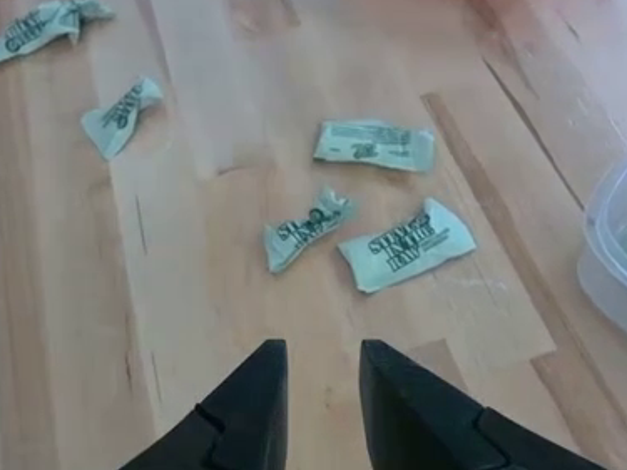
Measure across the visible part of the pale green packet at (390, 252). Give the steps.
Physical span ≈ 5.8 cm
Edges: (353, 271), (460, 219)
Apparent span = √((460 − 353)² + (271 − 219)²) = 119 px
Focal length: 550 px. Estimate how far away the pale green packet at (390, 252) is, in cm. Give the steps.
Depth = focal length × physical span / apparent span = 550 × 5.8 / 119 = 26.8 cm
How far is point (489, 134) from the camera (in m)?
0.29
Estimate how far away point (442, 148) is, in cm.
28.6
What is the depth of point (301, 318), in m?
0.25
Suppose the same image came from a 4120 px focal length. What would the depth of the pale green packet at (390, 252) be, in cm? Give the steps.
Depth = focal length × physical span / apparent span = 4120 × 5.8 / 119 = 200.8 cm
